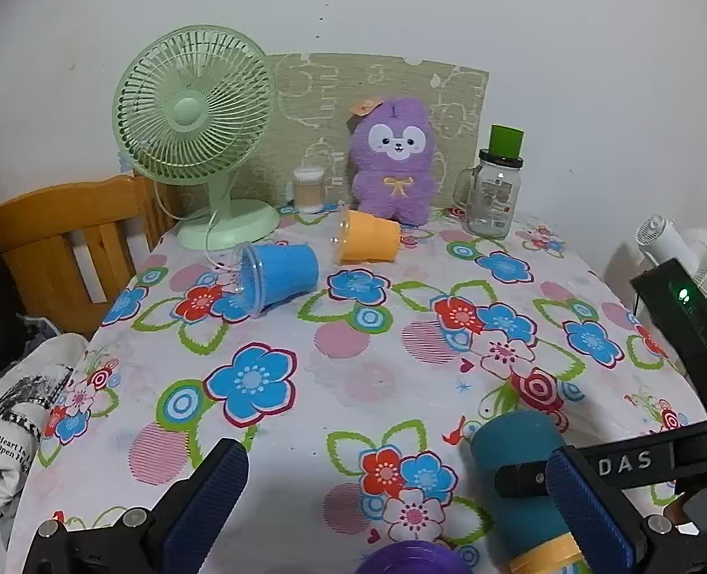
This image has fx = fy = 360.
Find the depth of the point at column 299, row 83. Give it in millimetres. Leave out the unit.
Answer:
551
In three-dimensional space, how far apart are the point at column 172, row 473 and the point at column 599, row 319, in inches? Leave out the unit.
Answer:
19.8
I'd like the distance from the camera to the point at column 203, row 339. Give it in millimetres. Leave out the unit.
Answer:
347
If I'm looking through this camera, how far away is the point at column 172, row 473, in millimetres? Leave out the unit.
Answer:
219
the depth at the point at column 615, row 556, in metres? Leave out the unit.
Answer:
0.047
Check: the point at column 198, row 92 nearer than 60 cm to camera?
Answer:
Yes
